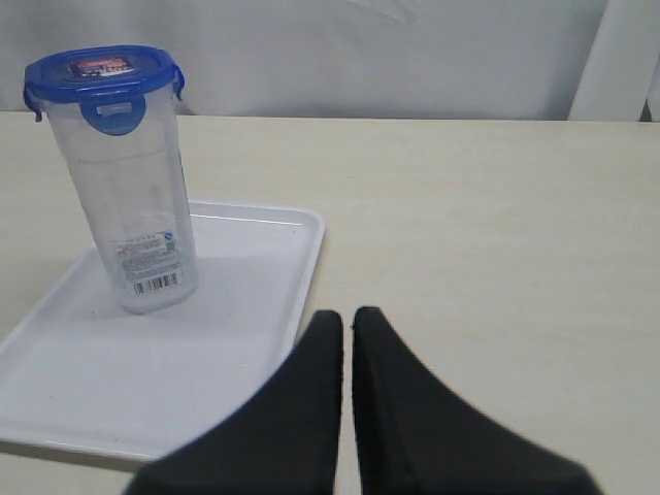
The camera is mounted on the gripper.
From the camera, the surface at [345, 32] is more distant than the surface at [552, 254] by 20 centimetres.
From the camera, the surface at [383, 55] is more distant than the surface at [600, 262] by 23 centimetres.
From the camera, the surface at [582, 80] is more distant than the surface at [135, 350] by 31 centimetres.
The surface at [212, 301] lies at roughly 39 centimetres from the camera.
A string stretched from the surface at [345, 32] to the surface at [383, 55] would measure 6 centimetres.
The Euclidean distance from the surface at [600, 262] to the surface at [552, 254] measures 4 centimetres.
